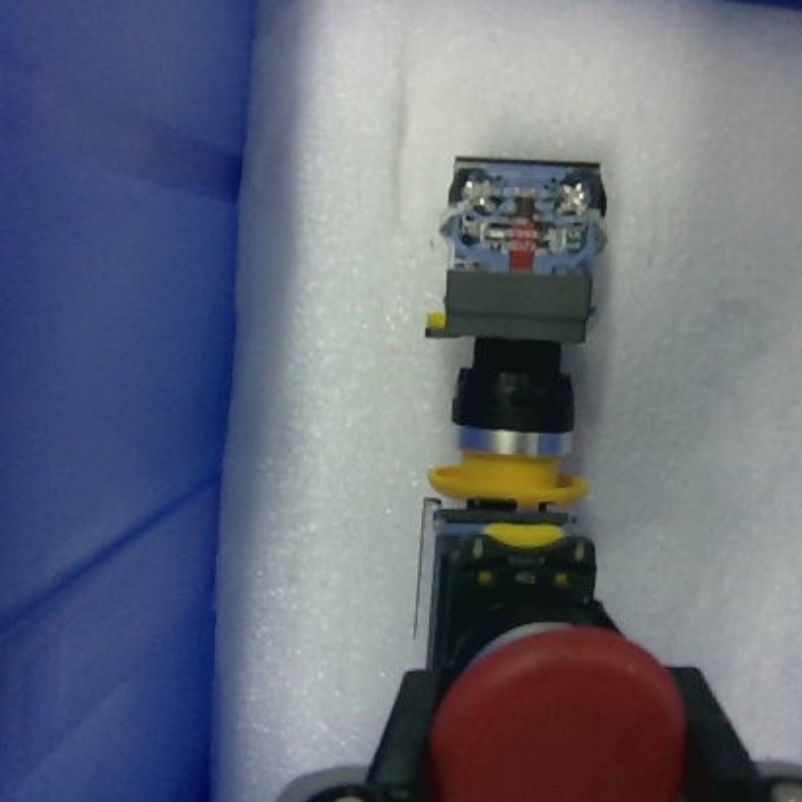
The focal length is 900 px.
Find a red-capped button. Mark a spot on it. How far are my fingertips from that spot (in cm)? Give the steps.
Where the fingertips would meet: at (547, 726), depth ≈ 16.0 cm
Red-capped button: at (557, 738), depth ≈ 12.5 cm
Ahead = object depth - fingertip depth = 12.5 - 16.0 = -3.5 cm
Right of the fingertips ≈ -0.1 cm
Down from the fingertips ≈ -1.1 cm
Distance = sqrt(ahead^2 + right^2 + down^2) = sqrt((-3.5)^2 + (-0.1)^2 + (-1.1)^2) = 3.7 cm
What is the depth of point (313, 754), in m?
0.25
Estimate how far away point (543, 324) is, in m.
0.20
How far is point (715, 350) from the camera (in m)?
0.23
